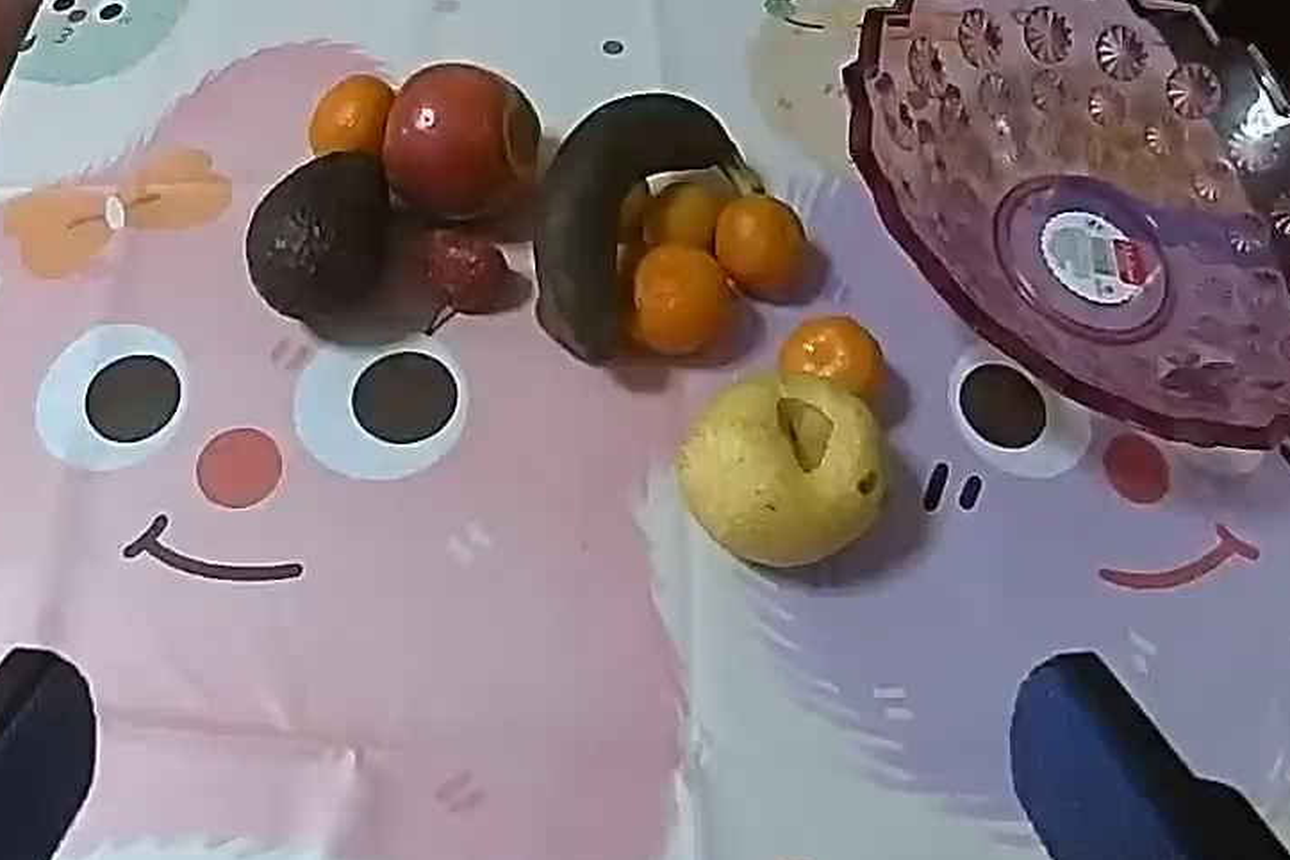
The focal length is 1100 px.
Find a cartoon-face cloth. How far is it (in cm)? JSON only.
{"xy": [370, 661], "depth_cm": 37.1}
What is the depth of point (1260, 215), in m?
0.456
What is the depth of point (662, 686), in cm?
36.8
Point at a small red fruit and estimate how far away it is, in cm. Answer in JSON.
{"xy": [463, 272], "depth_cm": 43.4}
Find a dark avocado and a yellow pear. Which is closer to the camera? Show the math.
Dark avocado: at (320, 245), depth ≈ 41.1 cm
Yellow pear: at (784, 473), depth ≈ 34.9 cm
Compare the depths: 34.9 < 41.1
Closer: yellow pear
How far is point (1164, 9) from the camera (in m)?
0.480
